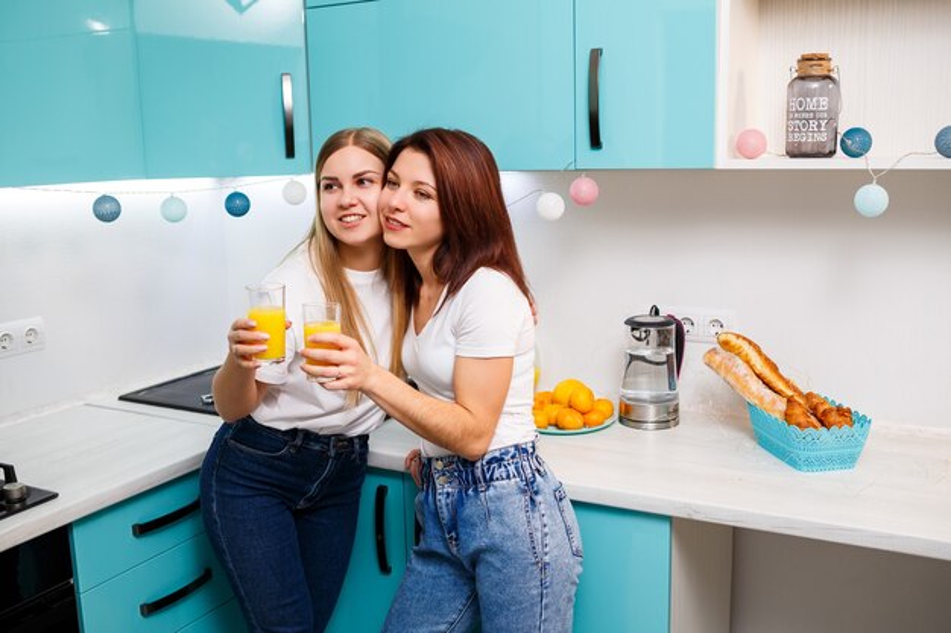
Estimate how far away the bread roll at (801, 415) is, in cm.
192.9
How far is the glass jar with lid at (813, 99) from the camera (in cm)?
192.0
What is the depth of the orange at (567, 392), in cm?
225.8
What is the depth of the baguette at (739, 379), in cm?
204.7
